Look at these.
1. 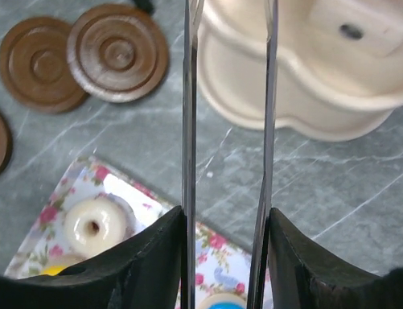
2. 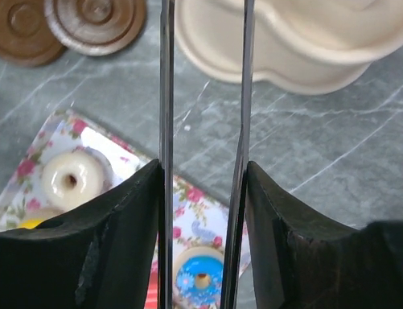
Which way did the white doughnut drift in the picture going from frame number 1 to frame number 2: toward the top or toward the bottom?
Toward the top
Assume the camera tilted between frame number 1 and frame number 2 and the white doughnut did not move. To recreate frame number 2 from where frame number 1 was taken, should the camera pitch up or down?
Down
